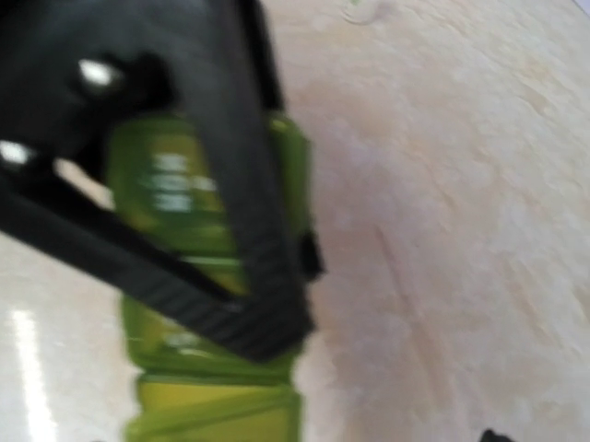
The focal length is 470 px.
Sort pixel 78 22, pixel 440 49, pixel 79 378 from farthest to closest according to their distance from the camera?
pixel 440 49, pixel 79 378, pixel 78 22

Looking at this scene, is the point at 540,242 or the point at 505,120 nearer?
the point at 540,242

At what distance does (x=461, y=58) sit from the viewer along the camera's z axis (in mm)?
421

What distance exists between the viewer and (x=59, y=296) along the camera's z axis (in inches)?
10.54

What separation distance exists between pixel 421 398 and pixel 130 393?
0.559 feet

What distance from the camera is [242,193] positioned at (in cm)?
8.2

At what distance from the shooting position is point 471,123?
0.38m

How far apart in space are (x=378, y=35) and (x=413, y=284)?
0.804ft

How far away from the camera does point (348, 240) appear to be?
31.2cm

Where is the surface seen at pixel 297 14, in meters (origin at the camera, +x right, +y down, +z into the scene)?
(0.006, -0.194, 0.420)

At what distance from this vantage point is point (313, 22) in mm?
417

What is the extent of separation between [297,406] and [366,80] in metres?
0.33

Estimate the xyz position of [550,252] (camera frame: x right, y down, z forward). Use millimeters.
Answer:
(198, 24, 330)

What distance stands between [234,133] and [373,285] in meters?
0.24

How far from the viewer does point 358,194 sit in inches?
13.02

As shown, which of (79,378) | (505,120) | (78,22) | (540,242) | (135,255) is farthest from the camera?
(505,120)

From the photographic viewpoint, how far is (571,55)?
45.7cm

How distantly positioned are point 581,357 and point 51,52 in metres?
0.35

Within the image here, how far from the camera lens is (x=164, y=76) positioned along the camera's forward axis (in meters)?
0.09

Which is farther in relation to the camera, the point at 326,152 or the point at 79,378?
the point at 326,152

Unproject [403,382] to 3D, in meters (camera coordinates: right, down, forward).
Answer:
(0.068, 0.097, 0.271)

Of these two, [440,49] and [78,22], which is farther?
[440,49]

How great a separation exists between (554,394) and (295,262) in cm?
27.9
